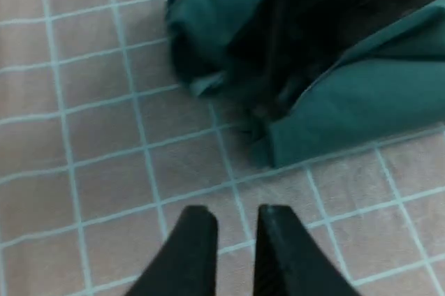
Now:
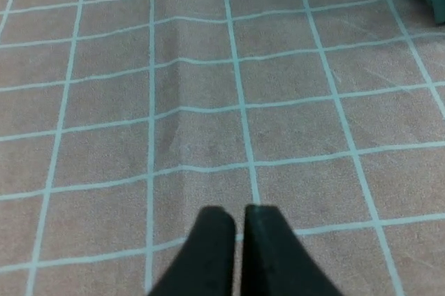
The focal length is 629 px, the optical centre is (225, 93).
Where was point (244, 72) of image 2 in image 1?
[89, 242]
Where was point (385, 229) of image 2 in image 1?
out of view
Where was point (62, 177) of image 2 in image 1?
out of view
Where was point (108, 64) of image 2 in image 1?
out of view
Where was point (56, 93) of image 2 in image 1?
out of view
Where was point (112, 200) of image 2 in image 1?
out of view
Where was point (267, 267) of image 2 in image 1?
on the gripper
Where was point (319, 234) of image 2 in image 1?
out of view
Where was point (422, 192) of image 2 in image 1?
out of view
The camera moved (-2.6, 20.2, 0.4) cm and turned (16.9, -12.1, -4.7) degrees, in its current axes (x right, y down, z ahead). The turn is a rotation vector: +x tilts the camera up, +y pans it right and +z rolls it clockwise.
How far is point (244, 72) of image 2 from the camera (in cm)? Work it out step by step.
Match in image 1: (89, 242)
Lens distortion: small
With the camera's turn undone = (89, 242) rotated by (-16.9, 12.1, 4.7) degrees = (196, 445)
Parallax in y = 445 - 72 = 373 px
Pixels from centre = 445 - 93 = 352 px
Depth = (focal length · move down - pixels from centre · move ahead) / parallax = (629 · 20.2 - 352 · 0.4) / 373 = (12705.8 - 140.8) / 373 = 12565 / 373 = 33.7 cm
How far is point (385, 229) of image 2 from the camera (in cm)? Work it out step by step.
Match in image 1: out of view, so can't triangulate
Depth by eye ≈ 25.7 cm
